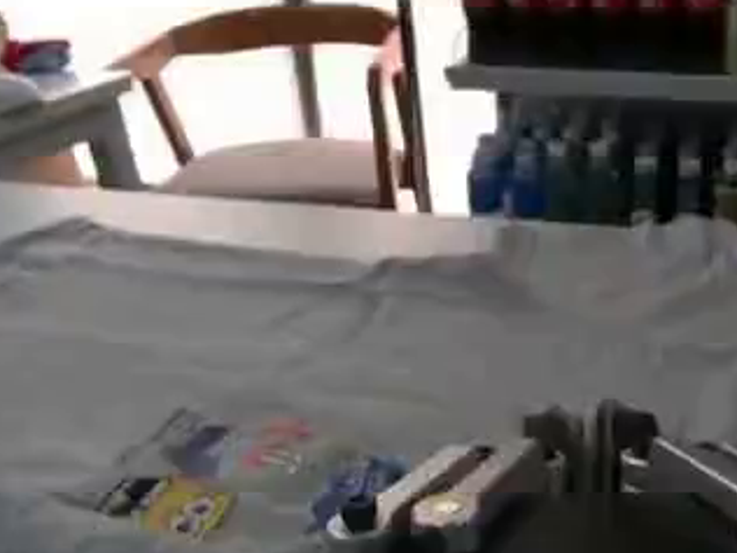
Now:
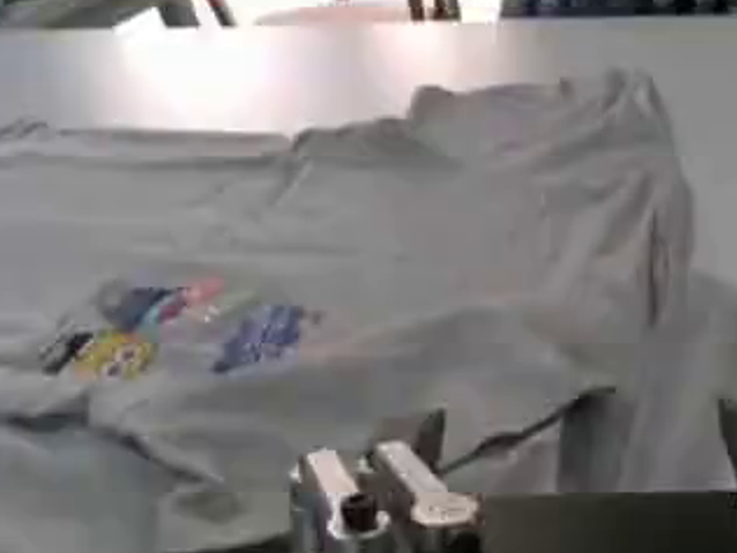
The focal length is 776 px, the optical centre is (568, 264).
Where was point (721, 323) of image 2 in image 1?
out of view
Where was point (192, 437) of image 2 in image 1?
out of view
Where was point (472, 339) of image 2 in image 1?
out of view
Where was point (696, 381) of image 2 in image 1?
out of view
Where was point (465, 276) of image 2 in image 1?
out of view
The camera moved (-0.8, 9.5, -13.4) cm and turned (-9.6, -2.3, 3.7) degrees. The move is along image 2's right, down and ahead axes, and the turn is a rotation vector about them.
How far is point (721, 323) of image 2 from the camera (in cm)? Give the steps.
Same point in image 1: out of view, so can't triangulate
Estimated depth ≈ 35.2 cm
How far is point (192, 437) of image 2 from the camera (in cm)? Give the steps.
Same point in image 1: out of view, so can't triangulate
Estimated depth ≈ 33.0 cm
